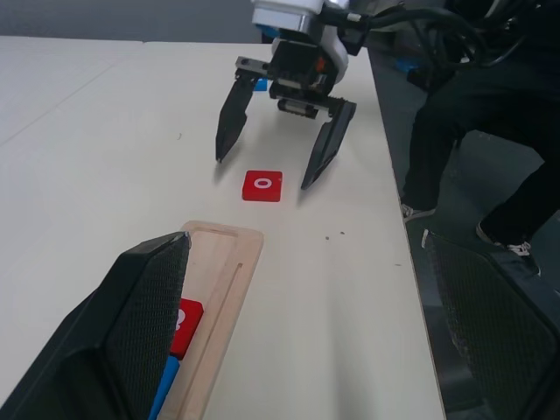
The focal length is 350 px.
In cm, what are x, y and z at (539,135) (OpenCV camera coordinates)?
(66.8, -19.9, 87.0)

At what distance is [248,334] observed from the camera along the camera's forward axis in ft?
0.663

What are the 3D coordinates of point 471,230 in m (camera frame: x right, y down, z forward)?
(0.609, 0.060, 1.085)

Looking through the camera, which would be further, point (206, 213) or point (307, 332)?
point (206, 213)

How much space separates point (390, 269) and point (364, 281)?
24 millimetres

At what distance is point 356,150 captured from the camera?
0.353 metres

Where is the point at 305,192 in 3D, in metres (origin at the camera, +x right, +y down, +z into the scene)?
(0.022, -0.018, 0.303)

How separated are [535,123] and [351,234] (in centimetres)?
88.6

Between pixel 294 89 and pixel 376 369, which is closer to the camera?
pixel 376 369

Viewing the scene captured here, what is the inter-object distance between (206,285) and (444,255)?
0.550 feet

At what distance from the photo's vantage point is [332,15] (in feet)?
0.721

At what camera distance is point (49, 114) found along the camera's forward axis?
416 mm

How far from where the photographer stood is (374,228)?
0.898ft

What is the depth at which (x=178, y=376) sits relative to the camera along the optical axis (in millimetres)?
180

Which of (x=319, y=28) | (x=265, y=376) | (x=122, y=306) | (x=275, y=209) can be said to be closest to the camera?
(x=122, y=306)

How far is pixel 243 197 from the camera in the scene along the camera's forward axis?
0.295 meters

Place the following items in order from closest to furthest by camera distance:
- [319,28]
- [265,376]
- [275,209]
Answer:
[265,376] → [319,28] → [275,209]

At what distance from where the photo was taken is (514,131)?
908 millimetres

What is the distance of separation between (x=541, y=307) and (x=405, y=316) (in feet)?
0.533

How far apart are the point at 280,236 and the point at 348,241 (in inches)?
2.06

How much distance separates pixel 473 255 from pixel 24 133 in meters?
0.460

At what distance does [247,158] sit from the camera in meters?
0.337

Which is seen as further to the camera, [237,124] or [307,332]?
[237,124]
